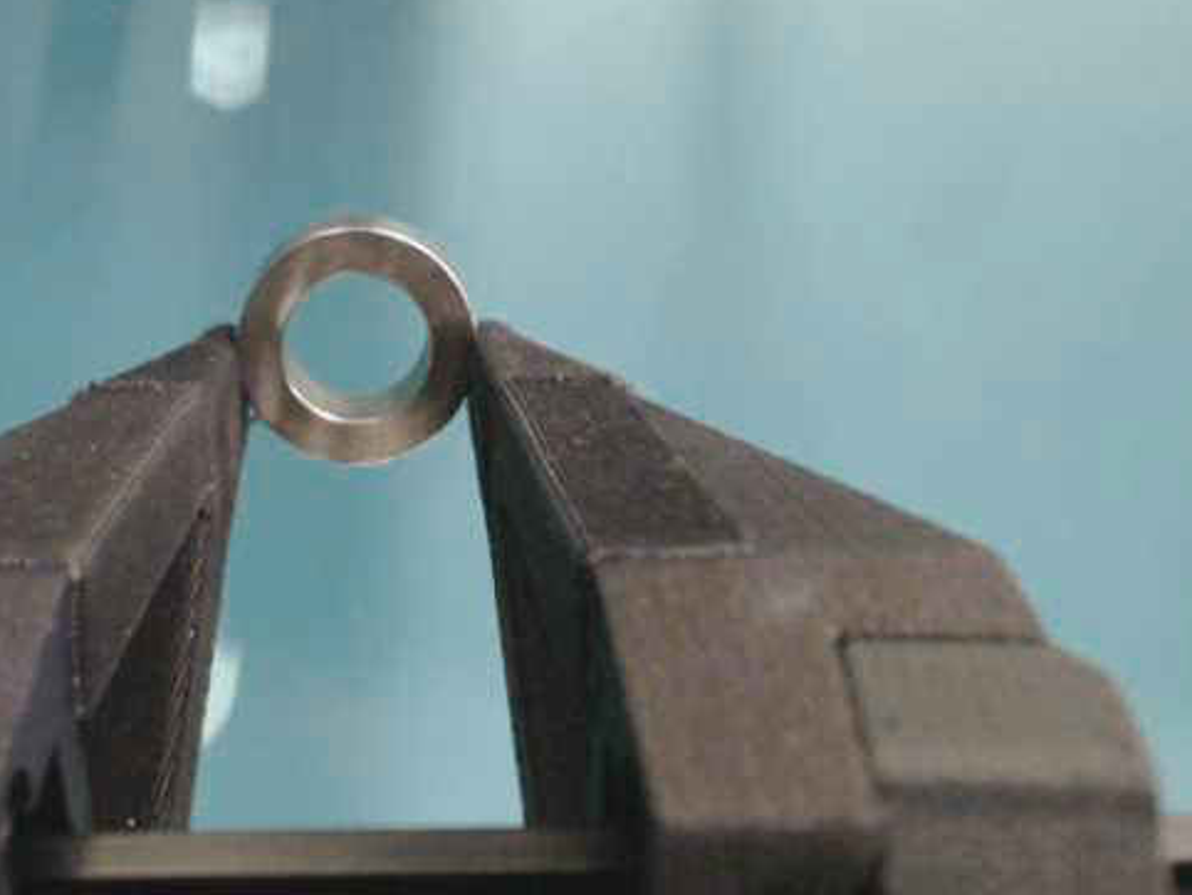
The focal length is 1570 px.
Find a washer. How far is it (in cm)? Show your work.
Pixel: (354, 433)
Edges: (354, 221), (354, 463)
Apparent size = 463 - 221 = 242 px
Physical size ≈ 2.5 cm
Depth = focal length * physical size / apparent size = 1570 * 2.5 / 242 = 16.2 cm
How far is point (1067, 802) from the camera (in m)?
0.066
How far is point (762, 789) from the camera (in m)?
0.066
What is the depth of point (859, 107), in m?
0.265
